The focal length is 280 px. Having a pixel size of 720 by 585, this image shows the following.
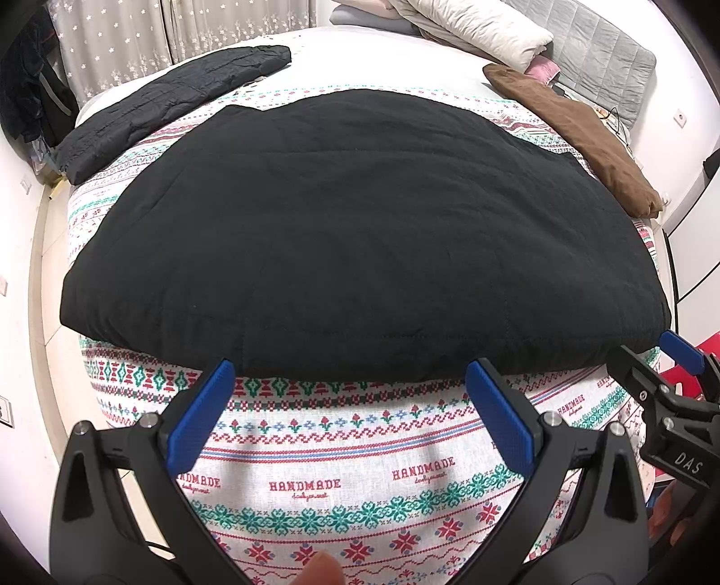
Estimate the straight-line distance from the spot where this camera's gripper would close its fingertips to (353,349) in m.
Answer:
0.016

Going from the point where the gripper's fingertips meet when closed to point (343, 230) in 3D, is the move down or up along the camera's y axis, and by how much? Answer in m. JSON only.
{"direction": "up", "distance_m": 0.069}

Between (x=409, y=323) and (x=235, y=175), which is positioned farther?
(x=235, y=175)

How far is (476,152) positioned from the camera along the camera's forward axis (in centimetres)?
25.6

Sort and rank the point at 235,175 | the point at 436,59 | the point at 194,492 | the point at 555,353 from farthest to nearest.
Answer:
the point at 436,59 → the point at 235,175 → the point at 555,353 → the point at 194,492

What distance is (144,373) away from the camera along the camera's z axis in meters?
0.159

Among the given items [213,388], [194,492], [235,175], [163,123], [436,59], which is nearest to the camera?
[213,388]

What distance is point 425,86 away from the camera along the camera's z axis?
0.499 meters

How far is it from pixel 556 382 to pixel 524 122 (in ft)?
1.712

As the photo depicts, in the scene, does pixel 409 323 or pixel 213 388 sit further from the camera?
pixel 409 323

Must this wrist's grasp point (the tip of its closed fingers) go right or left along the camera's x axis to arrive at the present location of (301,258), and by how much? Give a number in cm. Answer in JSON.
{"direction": "left", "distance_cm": 2.8}

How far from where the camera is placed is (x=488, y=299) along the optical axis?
15.4cm

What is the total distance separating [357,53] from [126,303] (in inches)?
37.81

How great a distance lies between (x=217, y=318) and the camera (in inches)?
5.69

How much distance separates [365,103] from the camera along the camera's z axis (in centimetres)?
29.2

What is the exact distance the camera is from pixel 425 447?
15.4 centimetres

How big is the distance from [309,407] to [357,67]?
2.520 ft

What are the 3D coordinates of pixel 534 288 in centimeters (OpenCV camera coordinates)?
(12.5, 0.3, 15.7)

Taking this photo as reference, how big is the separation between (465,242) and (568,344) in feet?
0.363

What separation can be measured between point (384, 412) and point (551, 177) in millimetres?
326

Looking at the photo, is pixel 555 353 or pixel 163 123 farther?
pixel 163 123

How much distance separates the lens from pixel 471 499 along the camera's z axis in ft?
0.429

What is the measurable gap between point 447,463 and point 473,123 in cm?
38.6

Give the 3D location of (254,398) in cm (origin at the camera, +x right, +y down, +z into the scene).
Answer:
(-6.3, 7.6, 16.6)

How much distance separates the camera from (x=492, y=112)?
0.435 m

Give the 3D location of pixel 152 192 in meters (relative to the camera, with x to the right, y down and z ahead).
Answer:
(-0.181, -0.084, 0.196)

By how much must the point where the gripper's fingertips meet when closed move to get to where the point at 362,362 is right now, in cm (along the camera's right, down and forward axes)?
(0.7, 0.8, 1.7)
